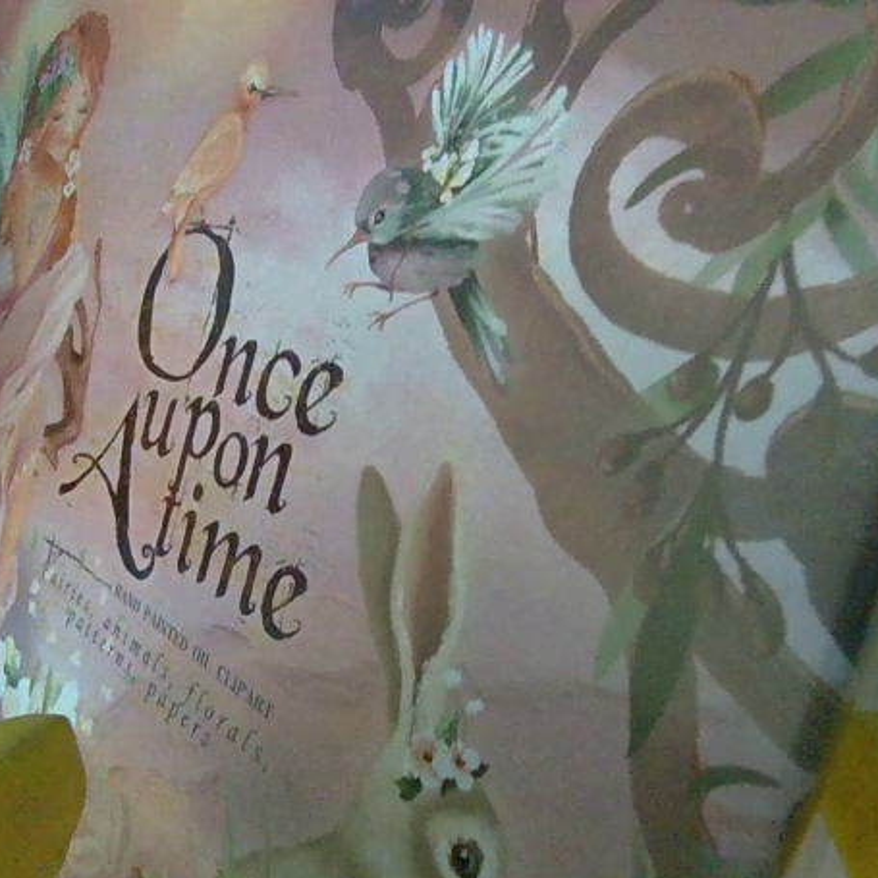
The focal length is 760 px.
the lid @ x=548, y=483 offset above or below gripper aim (wrist camera): 3.3cm up
depth of the lid @ x=548, y=483: 8.5cm
end effector lateral offset to the lid @ x=548, y=483: 1.1cm to the right
